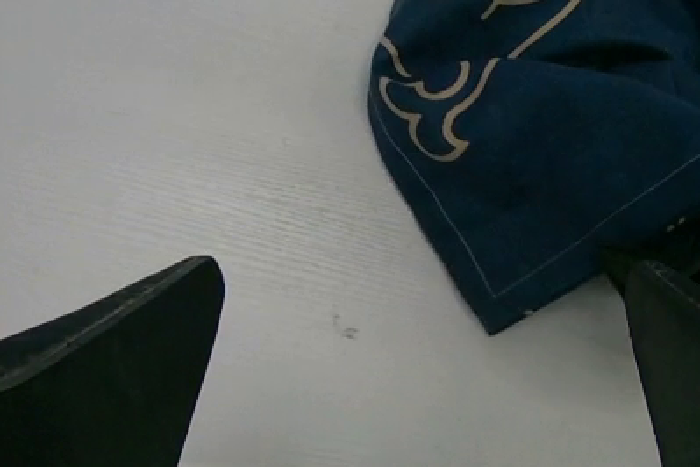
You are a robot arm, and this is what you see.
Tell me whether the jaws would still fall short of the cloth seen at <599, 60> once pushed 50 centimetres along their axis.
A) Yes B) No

B

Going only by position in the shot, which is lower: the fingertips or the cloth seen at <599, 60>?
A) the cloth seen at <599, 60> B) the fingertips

B

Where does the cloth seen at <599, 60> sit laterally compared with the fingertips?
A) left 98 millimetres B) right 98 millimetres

B

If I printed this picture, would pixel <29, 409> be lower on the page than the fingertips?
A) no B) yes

B

